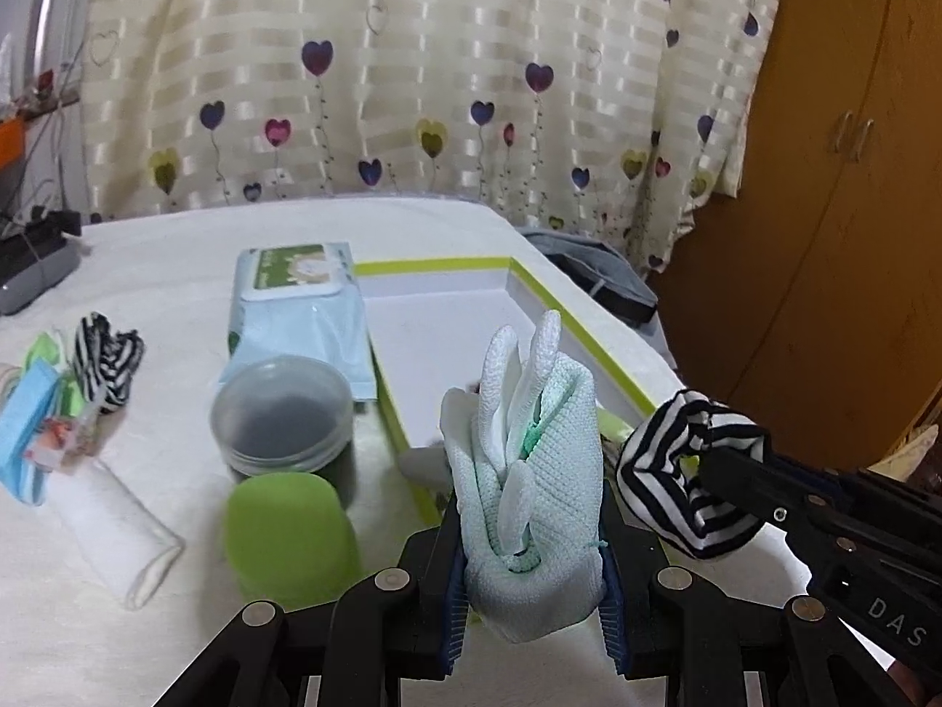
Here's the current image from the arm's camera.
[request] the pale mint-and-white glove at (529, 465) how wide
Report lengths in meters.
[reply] Around 0.034 m
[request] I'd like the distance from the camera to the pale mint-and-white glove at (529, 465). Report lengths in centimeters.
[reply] Around 9.3 cm
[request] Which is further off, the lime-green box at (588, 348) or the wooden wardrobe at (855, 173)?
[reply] The wooden wardrobe
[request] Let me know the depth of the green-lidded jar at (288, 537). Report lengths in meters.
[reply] Around 0.133 m
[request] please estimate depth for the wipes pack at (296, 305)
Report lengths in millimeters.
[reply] Around 224 mm
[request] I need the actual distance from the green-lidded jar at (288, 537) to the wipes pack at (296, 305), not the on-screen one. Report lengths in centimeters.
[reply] Around 14.0 cm
